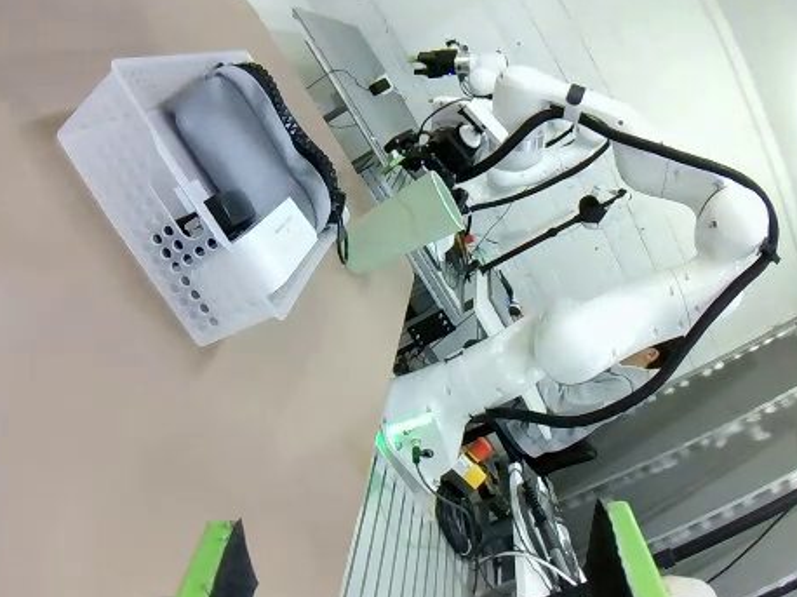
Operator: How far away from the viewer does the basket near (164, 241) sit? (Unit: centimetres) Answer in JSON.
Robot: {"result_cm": 42.0}
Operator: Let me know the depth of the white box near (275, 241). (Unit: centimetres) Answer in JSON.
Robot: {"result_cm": 48.3}
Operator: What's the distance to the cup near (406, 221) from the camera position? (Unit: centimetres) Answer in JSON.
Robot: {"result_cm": 82.3}
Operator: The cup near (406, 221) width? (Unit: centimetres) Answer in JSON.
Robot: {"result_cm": 7.9}
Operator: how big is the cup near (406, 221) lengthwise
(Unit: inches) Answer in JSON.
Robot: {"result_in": 6.6}
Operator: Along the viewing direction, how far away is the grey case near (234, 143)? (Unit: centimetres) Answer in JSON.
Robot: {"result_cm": 56.7}
